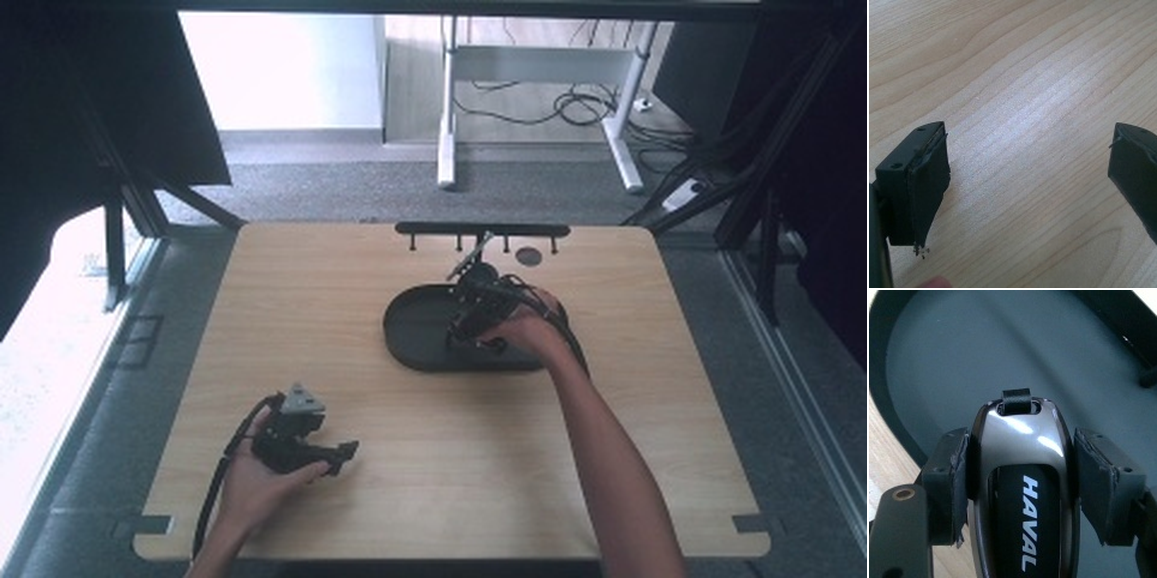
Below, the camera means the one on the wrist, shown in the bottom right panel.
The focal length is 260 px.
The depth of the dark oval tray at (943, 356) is 0.170 m.
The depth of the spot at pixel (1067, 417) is 0.171 m.
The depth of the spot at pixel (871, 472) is 0.160 m.
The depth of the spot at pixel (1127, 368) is 0.177 m.
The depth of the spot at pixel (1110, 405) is 0.173 m.
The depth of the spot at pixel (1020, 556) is 0.085 m.
